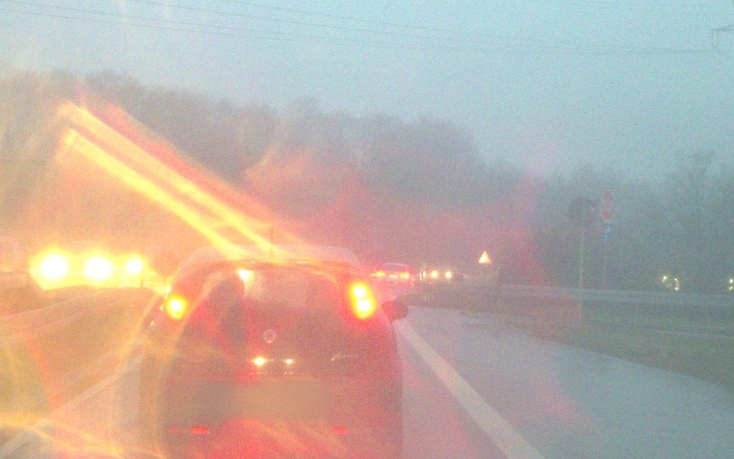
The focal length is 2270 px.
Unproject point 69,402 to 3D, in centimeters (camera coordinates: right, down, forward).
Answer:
(-169, 98, 1287)

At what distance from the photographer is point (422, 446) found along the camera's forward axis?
42.0 ft

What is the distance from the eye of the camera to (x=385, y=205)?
42.4ft

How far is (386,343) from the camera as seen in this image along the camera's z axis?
12979mm

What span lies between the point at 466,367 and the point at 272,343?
111cm

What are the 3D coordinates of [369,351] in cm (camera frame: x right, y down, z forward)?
(2, 69, 1300)

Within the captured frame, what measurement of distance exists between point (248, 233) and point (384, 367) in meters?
1.09

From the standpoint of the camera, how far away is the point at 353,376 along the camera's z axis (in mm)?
12920

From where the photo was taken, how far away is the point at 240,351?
12.8m

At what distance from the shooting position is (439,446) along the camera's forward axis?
42.4ft

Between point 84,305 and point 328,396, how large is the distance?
1.48 metres

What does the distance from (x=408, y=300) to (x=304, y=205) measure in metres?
0.80

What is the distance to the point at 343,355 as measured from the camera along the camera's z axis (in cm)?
1293

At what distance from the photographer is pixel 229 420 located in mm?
12841

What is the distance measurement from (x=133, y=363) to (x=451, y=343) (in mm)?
1815

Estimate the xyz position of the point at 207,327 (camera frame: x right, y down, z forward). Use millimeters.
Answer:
(-907, 556, 12931)

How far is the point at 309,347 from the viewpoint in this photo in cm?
1290

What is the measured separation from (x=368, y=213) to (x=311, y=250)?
15.5 inches
